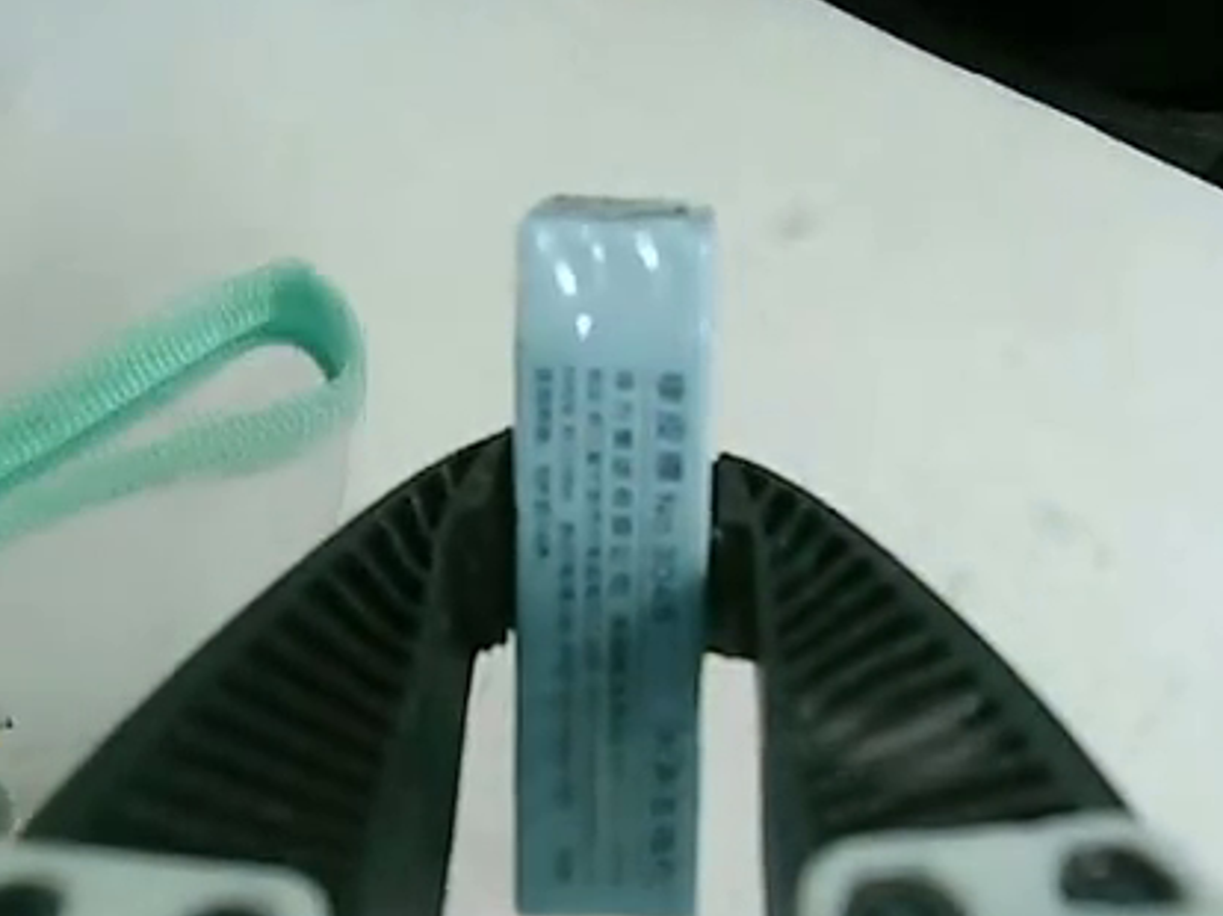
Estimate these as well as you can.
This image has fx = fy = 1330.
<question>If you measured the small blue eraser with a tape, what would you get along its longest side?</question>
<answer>about 7.4 centimetres</answer>
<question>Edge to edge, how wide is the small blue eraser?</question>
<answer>about 1.8 centimetres</answer>
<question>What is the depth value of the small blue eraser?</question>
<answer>about 12.4 centimetres</answer>
